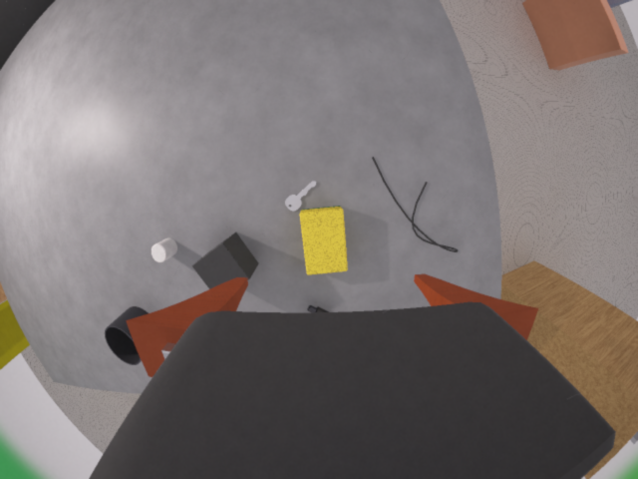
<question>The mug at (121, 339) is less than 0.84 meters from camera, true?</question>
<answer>yes</answer>
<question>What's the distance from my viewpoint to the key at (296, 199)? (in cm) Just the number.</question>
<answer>36.6</answer>
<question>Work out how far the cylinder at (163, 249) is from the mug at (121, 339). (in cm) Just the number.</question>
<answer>25.9</answer>
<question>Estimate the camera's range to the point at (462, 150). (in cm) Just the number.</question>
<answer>34.9</answer>
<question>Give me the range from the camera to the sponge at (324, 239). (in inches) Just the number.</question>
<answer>13.9</answer>
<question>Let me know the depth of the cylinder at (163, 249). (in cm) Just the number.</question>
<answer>34.7</answer>
